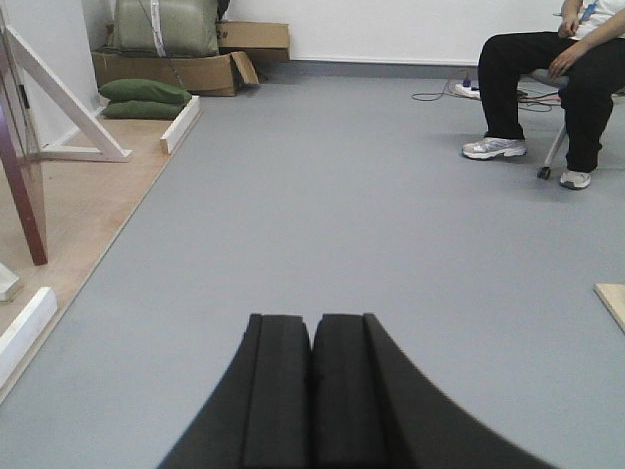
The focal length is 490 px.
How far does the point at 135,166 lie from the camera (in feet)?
7.23

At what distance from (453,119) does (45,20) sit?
2141 millimetres

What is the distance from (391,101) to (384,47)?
1.854 feet

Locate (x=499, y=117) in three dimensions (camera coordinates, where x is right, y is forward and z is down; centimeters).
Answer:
(88.6, 234.6, -55.6)

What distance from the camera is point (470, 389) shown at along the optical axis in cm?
124.0

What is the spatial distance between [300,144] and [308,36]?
1.30 m

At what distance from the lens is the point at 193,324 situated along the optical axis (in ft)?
4.59

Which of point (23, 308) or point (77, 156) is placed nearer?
point (23, 308)

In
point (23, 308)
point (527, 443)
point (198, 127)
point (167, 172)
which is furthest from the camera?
point (198, 127)

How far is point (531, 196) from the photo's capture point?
2107 millimetres

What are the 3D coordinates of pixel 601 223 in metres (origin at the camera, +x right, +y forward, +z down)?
(1.119, 1.937, -0.044)

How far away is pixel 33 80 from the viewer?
215.3 cm

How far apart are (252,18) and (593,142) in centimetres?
232.6

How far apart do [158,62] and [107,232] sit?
1607 millimetres

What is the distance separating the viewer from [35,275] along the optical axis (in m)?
1.54

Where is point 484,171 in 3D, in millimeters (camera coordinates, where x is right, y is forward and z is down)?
(797, 2299, -294)

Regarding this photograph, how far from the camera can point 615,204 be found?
6.768 ft

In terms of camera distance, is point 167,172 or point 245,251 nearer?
point 245,251

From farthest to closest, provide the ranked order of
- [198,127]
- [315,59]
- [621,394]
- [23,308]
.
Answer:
[315,59]
[198,127]
[23,308]
[621,394]

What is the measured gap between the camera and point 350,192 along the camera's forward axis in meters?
2.10

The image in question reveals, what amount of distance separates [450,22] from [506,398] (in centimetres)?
281.9

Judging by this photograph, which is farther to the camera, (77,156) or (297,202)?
(77,156)

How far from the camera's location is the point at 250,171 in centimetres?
223.8
